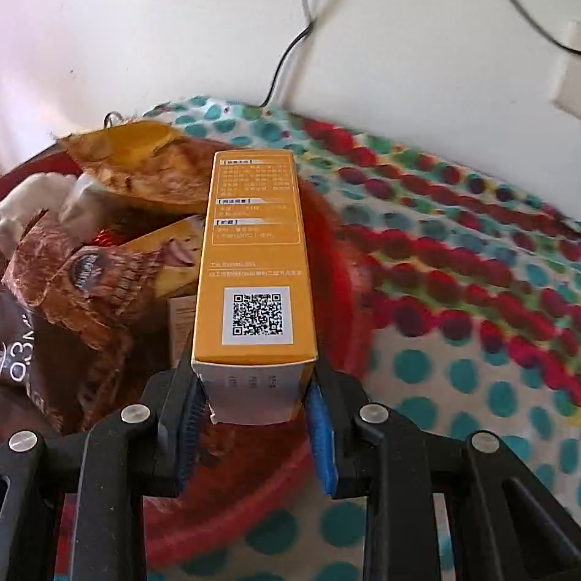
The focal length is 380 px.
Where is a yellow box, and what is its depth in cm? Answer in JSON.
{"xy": [253, 329], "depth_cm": 9.0}
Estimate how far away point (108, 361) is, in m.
0.153
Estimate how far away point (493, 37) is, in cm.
24.8
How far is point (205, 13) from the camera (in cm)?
39.7
